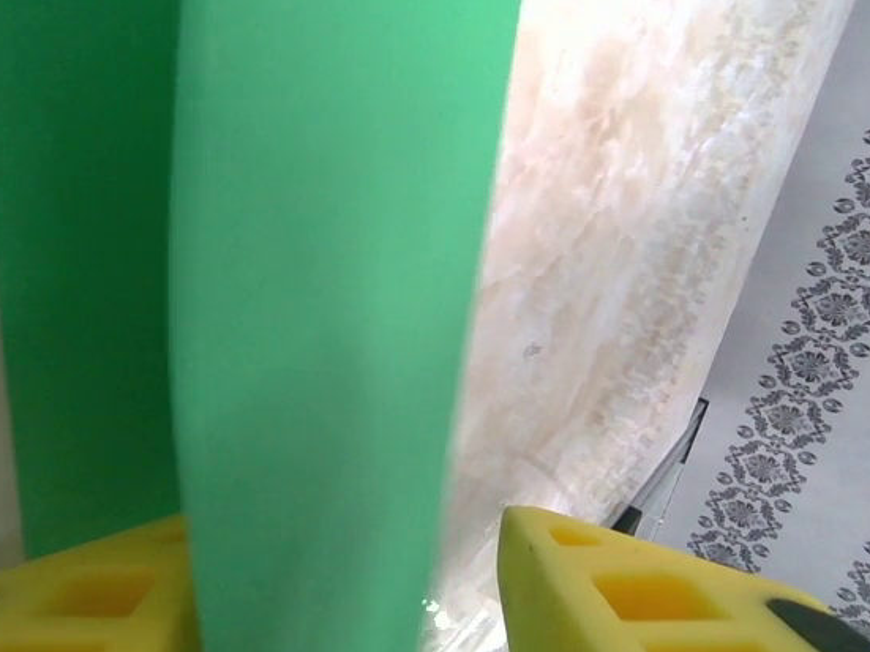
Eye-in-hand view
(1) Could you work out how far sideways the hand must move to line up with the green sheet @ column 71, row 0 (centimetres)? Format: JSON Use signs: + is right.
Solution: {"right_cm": -3.1}
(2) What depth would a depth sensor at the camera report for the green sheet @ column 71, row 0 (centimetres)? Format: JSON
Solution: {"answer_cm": 6.2}
